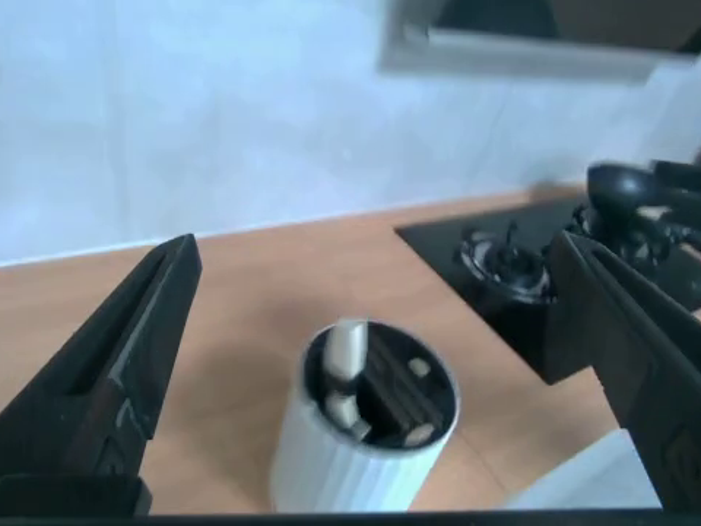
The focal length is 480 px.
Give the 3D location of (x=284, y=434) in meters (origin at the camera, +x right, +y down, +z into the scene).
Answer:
(-0.059, 0.152, 0.419)

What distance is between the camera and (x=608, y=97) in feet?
3.95

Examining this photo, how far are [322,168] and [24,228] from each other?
0.51m

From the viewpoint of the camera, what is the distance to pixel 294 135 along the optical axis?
0.84 m

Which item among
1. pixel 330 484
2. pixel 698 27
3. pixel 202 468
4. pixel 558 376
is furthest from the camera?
pixel 698 27

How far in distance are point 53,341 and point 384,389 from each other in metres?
0.45

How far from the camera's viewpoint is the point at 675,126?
1433mm

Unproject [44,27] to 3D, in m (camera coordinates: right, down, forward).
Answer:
(-0.359, -0.277, 0.547)

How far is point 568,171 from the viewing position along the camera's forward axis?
136.3cm

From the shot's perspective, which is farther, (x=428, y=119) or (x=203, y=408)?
(x=428, y=119)

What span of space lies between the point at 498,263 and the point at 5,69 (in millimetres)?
833

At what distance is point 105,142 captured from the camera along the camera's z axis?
67.4 centimetres

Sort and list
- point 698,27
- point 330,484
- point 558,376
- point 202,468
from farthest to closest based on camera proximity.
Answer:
point 698,27 > point 558,376 > point 202,468 > point 330,484

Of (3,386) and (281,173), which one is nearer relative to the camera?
(3,386)

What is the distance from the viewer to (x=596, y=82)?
1.13 meters

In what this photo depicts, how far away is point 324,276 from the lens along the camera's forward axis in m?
0.85

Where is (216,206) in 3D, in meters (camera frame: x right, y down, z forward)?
(-0.241, -0.101, 0.852)

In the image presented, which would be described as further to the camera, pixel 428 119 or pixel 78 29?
pixel 428 119

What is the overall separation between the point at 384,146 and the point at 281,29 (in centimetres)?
34.3

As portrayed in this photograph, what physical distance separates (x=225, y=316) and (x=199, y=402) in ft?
0.51

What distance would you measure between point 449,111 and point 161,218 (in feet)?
2.00

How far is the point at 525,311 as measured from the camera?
0.87m

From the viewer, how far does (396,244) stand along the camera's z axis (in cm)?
95.9
